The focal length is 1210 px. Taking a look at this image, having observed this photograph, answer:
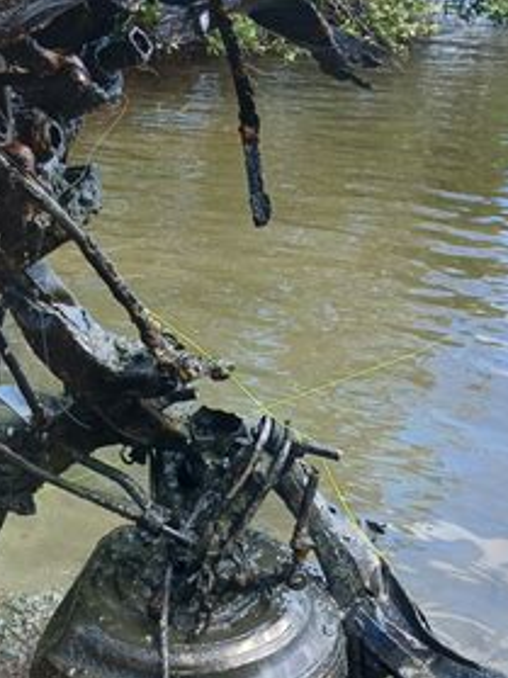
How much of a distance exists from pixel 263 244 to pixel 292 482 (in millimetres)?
5846

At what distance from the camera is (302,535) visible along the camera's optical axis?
347 cm

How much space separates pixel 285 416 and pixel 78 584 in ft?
9.83

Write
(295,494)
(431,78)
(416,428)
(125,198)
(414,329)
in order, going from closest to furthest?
(295,494), (416,428), (414,329), (125,198), (431,78)

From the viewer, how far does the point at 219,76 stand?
55.6 ft

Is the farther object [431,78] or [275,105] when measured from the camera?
[431,78]

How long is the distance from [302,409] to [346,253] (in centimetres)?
296

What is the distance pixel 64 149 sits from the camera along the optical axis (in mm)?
3199

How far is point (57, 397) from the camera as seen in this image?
3.85m

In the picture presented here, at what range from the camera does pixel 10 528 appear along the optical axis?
5101mm

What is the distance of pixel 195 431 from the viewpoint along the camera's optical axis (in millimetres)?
3644

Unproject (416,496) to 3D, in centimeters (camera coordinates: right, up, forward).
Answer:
(76, -74, 584)

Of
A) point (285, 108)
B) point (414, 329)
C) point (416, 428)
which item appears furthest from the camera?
point (285, 108)

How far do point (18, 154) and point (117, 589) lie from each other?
1293 millimetres

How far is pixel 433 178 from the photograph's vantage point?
38.8 feet

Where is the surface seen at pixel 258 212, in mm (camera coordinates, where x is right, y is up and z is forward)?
(13, 375, 3602)

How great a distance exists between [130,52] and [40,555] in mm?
2559

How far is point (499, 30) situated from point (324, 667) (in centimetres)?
2025

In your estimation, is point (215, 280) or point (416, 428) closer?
point (416, 428)

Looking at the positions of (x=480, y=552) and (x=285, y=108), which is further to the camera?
(x=285, y=108)

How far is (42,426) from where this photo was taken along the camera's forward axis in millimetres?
3566

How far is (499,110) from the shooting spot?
15.2 meters

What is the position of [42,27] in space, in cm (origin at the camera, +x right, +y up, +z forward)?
(-48, 70, 269)
